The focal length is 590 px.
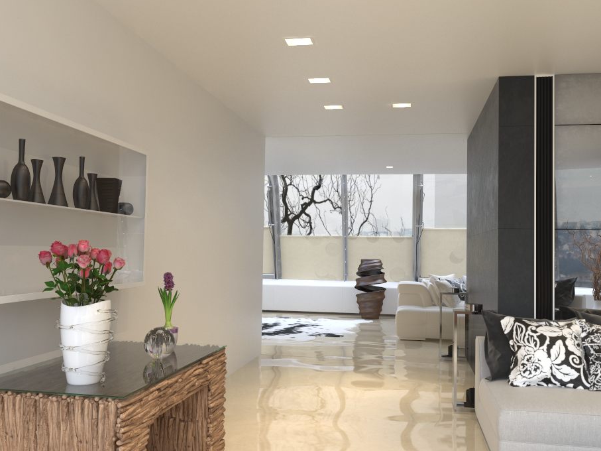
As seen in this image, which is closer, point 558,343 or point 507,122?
point 558,343

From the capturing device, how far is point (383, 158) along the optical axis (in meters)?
9.59

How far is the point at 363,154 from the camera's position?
923cm

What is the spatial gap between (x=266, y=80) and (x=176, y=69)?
2.70ft

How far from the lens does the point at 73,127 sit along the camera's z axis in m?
3.14

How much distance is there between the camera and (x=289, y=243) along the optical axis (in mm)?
13344

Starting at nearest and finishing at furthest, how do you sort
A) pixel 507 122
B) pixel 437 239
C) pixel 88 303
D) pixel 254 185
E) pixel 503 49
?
pixel 88 303 → pixel 503 49 → pixel 507 122 → pixel 254 185 → pixel 437 239

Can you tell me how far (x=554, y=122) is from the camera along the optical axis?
4.96m

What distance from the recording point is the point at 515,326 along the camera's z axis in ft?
14.2

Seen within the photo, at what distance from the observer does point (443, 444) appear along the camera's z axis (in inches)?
166

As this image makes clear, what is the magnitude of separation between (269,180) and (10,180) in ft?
33.6

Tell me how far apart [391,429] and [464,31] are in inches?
118

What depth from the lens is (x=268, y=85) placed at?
5.45 metres

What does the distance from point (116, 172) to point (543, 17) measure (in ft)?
9.46

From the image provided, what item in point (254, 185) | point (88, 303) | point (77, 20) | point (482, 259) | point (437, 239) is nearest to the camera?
point (88, 303)

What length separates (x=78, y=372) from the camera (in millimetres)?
2606

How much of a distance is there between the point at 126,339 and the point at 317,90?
114 inches

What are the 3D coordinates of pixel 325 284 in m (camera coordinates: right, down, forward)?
(0.54, 1.31, 12.92)

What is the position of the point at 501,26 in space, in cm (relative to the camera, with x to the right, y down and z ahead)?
(135, -134, 395)

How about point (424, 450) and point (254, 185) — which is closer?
point (424, 450)

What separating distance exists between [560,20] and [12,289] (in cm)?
361

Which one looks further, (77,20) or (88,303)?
(77,20)

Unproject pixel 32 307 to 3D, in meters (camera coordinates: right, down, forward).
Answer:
(-1.40, 0.43, 3.07)
